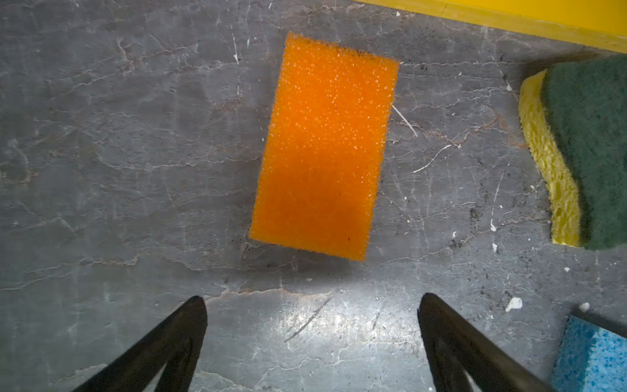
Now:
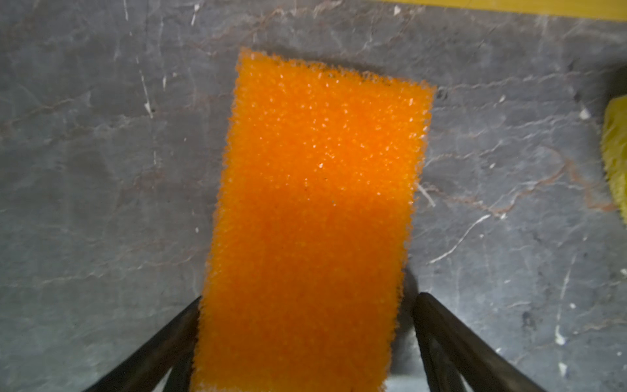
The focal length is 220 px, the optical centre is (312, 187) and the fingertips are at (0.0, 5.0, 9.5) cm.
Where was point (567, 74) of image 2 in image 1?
[499, 63]
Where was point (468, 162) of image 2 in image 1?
[438, 110]
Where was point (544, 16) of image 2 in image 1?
[485, 27]
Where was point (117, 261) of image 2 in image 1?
[206, 156]
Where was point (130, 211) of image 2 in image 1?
[218, 124]
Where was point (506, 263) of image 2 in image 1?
[460, 176]
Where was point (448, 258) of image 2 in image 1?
[425, 170]
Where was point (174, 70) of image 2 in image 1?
[255, 35]
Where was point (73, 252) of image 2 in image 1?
[177, 148]
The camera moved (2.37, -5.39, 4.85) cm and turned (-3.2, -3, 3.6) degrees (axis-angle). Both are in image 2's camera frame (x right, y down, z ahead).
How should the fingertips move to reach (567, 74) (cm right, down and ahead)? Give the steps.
Match in image 1: (499, 63)
Lens distortion: small
Without the rotation = (499, 63) rotated by (3.2, 3, -3.6) degrees = (518, 27)
Disparity in x = 518 - 567 = -49 px
Pixels from centre = 518 - 312 = 206 px
Depth = (focal length * move right - pixels from centre * move ahead) / disparity = (220 * 2.37 - 206 * 4.85) / (-49) = (521.4 - 999.1) / (-49) = -477.7 / (-49) = 9.7 cm
Right of the camera: about 11.3 cm
Down from the camera: about -4.7 cm
Offset = (right, down, depth) - fingertips = (11.3, -4.7, 9.7) - (0.0, 5.0, 9.5) = (11.3, -9.7, 0.2) cm
Would closing now pinch that exact spot? no
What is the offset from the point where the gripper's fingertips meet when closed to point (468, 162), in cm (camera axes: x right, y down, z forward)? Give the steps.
Match in image 1: (438, 110)
Lens distortion: small
Without the rotation = (438, 110) rotated by (3.2, 3, -3.6) degrees = (451, 85)
Disparity in y = 85 - 162 = -77 px
Pixels from centre = 85 - 187 = -102 px
Depth = (focal length * move down - pixels from centre * move ahead) / disparity = (220 * (-5.39) - (-102) * 4.85) / (-77) = (-1185.8 - (-494.7)) / (-77) = -691.1 / (-77) = 9.0 cm
Right of the camera = (x - centre x) * depth / focal length = (468 - 312) * 9.0 / 220 = 6.4 cm
Down from the camera = (y - centre y) * depth / focal length = (162 - 187) * 9.0 / 220 = -1.0 cm
Offset = (right, down, depth) - fingertips = (6.4, -1.0, 9.0) - (0.0, 5.0, 9.5) = (6.4, -6.0, -0.5) cm
Would closing now pinch that exact spot? no
